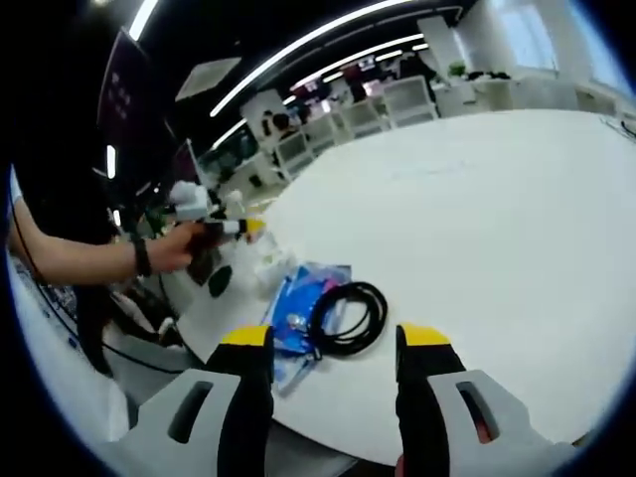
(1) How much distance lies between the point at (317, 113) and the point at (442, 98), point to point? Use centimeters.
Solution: approx. 211.8 cm
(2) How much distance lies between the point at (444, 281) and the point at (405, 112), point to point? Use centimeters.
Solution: approx. 196.5 cm
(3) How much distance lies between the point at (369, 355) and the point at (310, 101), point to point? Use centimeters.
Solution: approx. 388.5 cm
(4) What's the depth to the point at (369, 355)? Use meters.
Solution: approx. 0.218 m
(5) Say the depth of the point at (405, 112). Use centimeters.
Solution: approx. 168.2 cm
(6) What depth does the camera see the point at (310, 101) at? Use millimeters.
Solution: approx. 3205 mm
